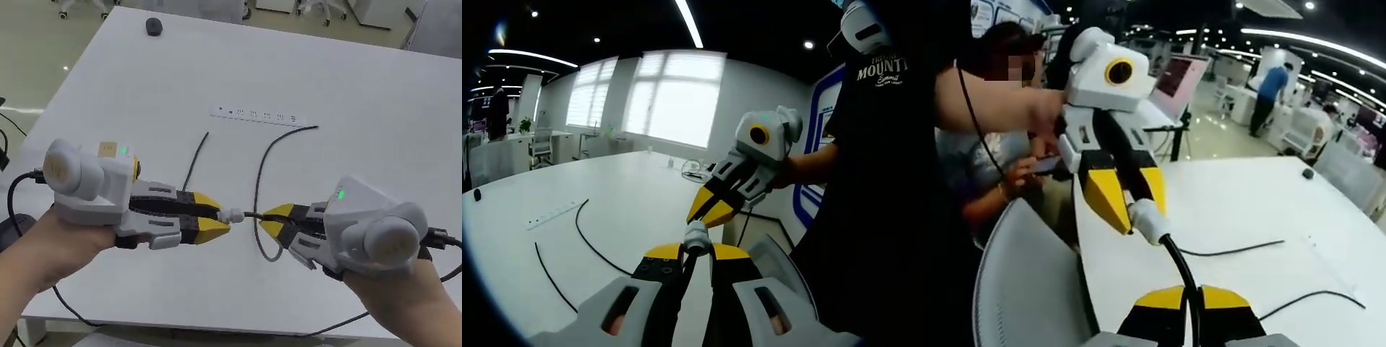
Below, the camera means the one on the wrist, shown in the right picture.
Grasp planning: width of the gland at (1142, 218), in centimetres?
1.8
